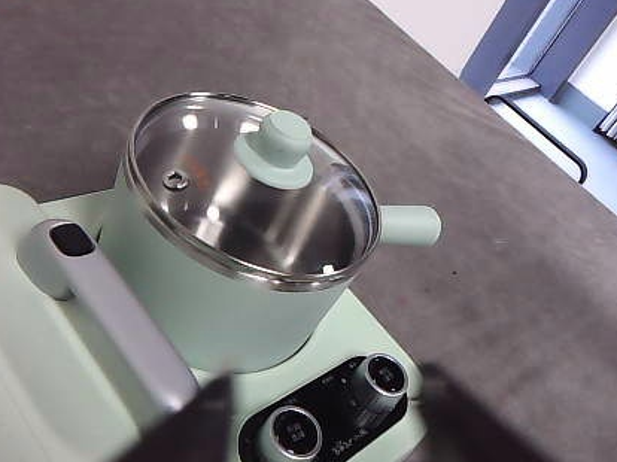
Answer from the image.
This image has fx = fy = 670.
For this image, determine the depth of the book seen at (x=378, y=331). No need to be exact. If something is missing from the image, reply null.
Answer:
null
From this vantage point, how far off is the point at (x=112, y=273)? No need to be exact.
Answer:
33 centimetres
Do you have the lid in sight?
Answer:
yes
